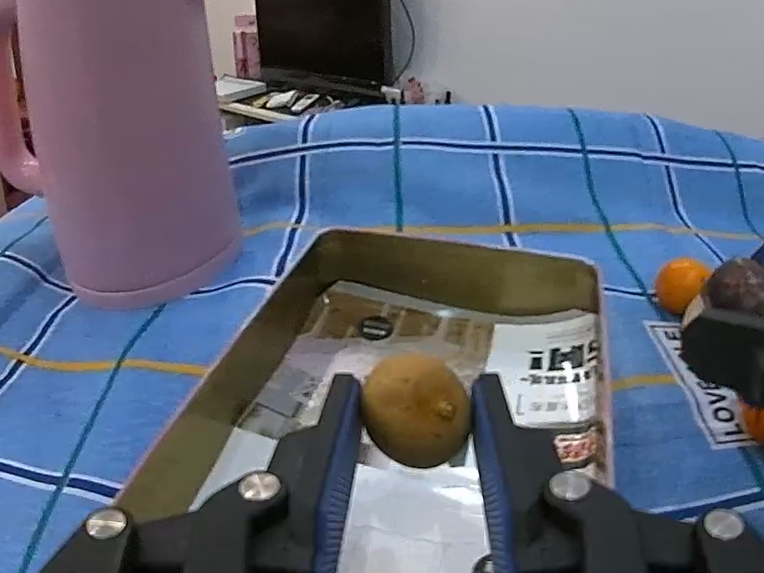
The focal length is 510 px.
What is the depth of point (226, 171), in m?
0.33
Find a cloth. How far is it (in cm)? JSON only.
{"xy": [33, 397], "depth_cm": 21.1}
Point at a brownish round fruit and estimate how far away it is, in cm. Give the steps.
Position in the image: (414, 400)
Edge pixels: (416, 353), (416, 467)
Apparent size = 467 − 353 = 114 px
Physical size ≈ 2.6 cm
Distance = focal length × physical size ÷ apparent size = 510 × 2.6 ÷ 114 = 11.6 cm
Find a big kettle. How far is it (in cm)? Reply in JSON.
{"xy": [130, 170], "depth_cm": 25.6}
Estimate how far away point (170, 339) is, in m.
0.26
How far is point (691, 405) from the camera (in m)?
0.22
